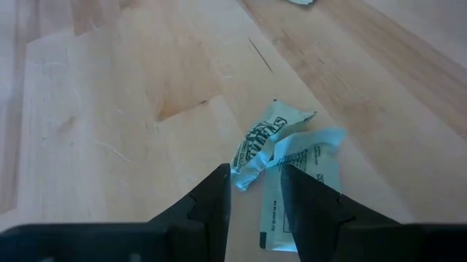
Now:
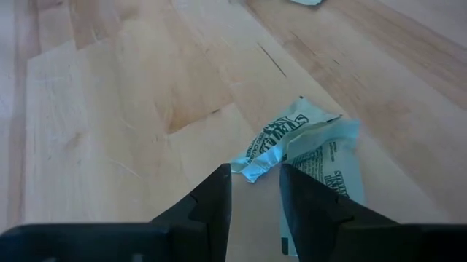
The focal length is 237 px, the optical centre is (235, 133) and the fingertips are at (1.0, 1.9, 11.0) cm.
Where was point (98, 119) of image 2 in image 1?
[91, 105]
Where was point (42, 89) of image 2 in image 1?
[40, 73]
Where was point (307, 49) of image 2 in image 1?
[295, 46]
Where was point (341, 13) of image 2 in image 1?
[331, 13]
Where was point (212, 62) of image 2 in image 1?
[204, 54]
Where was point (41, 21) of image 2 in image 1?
[42, 7]
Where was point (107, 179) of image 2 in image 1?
[98, 162]
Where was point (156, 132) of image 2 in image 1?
[146, 120]
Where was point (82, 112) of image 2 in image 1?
[77, 97]
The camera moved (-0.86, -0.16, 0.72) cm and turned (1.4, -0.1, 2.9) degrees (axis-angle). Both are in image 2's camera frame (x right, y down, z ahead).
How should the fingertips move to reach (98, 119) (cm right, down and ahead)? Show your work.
In image 1: (91, 105)
Lens distortion: small
With the camera's turn undone = (91, 105) rotated by (-1.4, 0.1, -2.9) degrees = (91, 118)
Disparity in x = 91 - 98 = -7 px, too small to triangulate
Depth by eye ≈ 15.1 cm
Right of the camera = (x - centre x) × depth / focal length = (98 - 235) × 15.1 / 237 = -8.7 cm
Down from the camera = (y - centre y) × depth / focal length = (119 - 133) × 15.1 / 237 = -0.9 cm
Offset = (right, down, depth) - fingertips = (-8.7, -0.9, 15.1) - (1.0, 1.9, 11.0) = (-9.7, -2.8, 4.1) cm
If I closed now, would that point be between the fingertips? no
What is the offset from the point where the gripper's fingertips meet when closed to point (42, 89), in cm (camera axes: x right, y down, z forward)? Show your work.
In image 1: (40, 73)
Lens distortion: small
With the camera's turn undone = (40, 73) rotated by (-1.4, 0.1, -2.9) degrees = (39, 89)
Disparity in x = 39 - 42 = -3 px, too small to triangulate
Depth by eye ≈ 17.6 cm
Right of the camera ≈ -14.5 cm
Down from the camera ≈ -3.3 cm
Offset = (right, down, depth) - fingertips = (-14.5, -3.3, 17.6) - (1.0, 1.9, 11.0) = (-15.5, -5.2, 6.6) cm
If I closed now, would that point be between the fingertips? no
